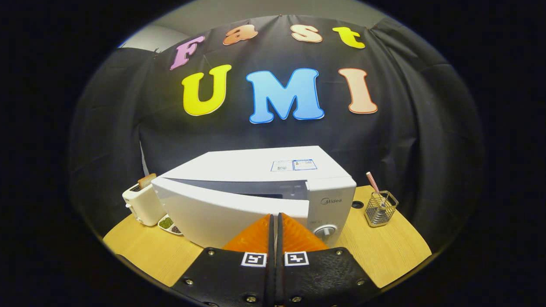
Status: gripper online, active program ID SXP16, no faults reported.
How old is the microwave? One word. Unknown.
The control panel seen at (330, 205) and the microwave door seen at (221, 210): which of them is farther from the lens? The control panel
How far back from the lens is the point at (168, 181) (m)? 0.22 metres
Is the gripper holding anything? It doesn't seem to be holding anything, though its fingers are close to the front of the microwave.
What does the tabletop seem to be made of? It seems to be made of light-coloured wood.
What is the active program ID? The active program ID is SXP16.
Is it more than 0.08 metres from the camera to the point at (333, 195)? Yes
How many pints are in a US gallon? There are 8 US pints in a US gallon.
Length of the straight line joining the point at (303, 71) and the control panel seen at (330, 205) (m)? 0.69 metres
